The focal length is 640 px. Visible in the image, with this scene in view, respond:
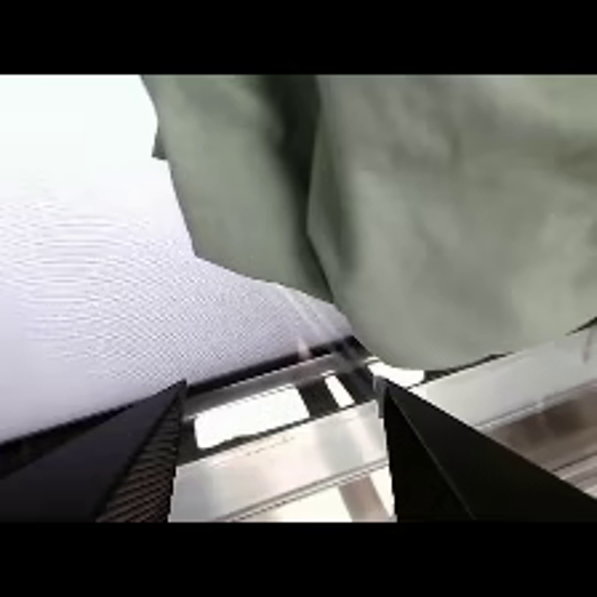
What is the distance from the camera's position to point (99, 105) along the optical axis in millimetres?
225

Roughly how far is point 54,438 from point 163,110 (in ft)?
0.472

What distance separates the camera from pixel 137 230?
24.8cm

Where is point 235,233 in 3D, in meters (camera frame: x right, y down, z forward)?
(-0.017, -0.031, 0.259)

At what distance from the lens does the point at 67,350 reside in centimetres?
25.9

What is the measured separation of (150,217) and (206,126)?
0.041 m

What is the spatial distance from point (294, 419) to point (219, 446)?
0.037 metres

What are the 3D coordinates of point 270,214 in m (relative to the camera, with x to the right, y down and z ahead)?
(-0.003, -0.038, 0.259)

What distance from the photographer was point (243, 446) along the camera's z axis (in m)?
0.297

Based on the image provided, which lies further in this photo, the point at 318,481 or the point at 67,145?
the point at 318,481

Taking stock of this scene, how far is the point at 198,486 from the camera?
0.295 meters

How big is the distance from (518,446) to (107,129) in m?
0.266

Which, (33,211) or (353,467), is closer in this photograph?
(33,211)

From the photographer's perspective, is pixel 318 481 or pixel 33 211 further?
pixel 318 481

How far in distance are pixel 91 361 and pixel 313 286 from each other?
99 mm

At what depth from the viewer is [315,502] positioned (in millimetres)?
324

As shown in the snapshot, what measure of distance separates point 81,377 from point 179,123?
111 millimetres

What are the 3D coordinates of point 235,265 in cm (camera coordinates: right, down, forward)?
(-1.8, -1.8, 26.5)

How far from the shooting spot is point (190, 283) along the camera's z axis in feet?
0.867

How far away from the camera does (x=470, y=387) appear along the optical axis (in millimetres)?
319

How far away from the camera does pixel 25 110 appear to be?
21.8cm
